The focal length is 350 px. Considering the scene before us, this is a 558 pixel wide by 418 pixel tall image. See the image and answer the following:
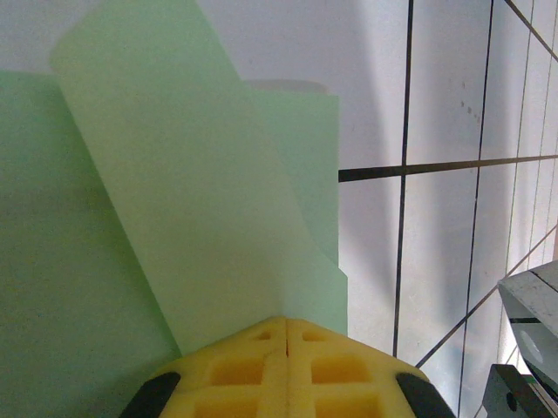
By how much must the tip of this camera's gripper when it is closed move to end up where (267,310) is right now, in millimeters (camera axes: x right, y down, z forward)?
(-4, -9, -5)

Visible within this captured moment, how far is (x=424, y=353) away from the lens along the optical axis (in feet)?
0.587

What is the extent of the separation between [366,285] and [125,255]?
0.092m

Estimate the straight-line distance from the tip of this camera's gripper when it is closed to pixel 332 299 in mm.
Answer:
24

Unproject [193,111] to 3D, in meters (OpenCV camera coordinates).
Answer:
(-0.017, -0.020, 0.068)

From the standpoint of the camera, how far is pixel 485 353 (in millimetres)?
273

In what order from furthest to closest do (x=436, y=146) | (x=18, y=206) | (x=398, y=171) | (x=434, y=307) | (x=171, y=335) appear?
(x=434, y=307) → (x=436, y=146) → (x=398, y=171) → (x=171, y=335) → (x=18, y=206)

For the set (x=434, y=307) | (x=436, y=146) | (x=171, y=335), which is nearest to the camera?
(x=171, y=335)

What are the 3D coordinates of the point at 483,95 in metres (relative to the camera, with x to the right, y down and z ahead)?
(0.121, -0.068, 0.200)

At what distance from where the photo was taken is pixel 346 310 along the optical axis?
118mm

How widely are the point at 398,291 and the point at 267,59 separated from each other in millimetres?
111

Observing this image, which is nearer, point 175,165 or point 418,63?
point 175,165

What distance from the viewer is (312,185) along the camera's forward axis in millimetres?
98

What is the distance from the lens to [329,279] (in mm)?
108

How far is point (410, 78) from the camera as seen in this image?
5.34 inches

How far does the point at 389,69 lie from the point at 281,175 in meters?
0.068

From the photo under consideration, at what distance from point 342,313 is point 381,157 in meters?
0.057

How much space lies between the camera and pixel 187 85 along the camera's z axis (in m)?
0.067

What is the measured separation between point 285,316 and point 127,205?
0.053 meters

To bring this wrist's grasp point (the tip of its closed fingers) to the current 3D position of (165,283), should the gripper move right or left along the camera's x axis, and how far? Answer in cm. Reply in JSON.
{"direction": "left", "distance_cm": 2.4}

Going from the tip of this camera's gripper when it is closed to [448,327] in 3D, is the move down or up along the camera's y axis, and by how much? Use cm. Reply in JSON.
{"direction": "down", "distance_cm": 3.5}

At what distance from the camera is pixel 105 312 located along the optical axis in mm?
63

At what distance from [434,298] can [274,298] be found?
125 millimetres

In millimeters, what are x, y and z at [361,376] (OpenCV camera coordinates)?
(17, 33, 68)

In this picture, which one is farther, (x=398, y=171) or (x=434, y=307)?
(x=434, y=307)

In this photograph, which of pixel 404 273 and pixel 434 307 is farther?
pixel 434 307

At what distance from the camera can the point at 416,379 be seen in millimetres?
62
